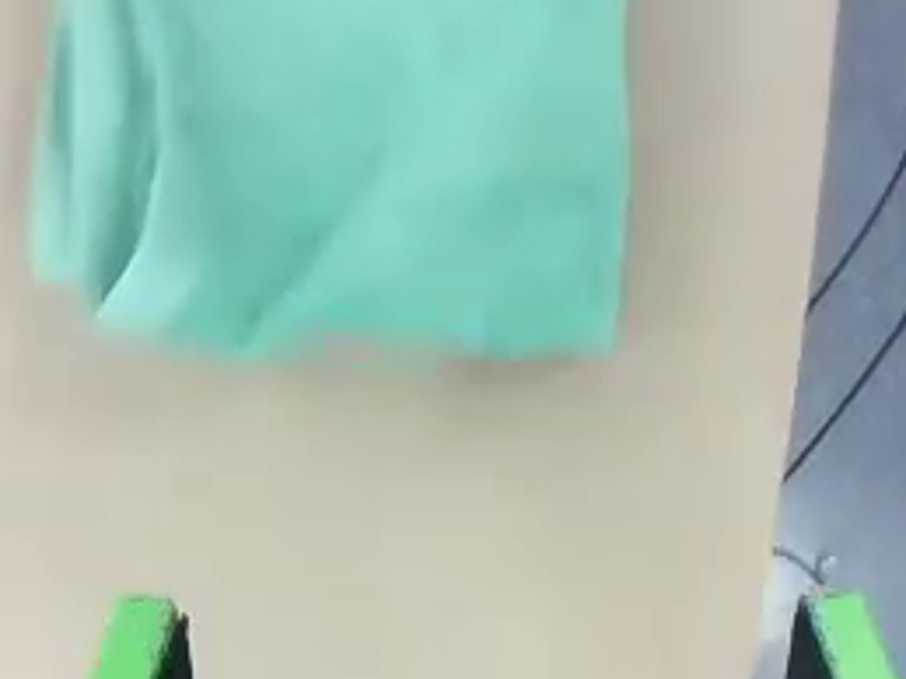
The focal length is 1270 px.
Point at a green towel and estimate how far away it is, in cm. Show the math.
Position in the image: (341, 61)
Endpoints: (51, 60), (628, 80)
Apparent size = √((628 - 51)² + (80 - 60)²) = 577 px
Actual size ≈ 17.6 cm
Depth = focal length × actual size / apparent size = 1270 × 17.6 / 577 = 38.7 cm
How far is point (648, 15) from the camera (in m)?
0.401
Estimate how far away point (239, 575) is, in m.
0.408
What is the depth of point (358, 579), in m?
0.411
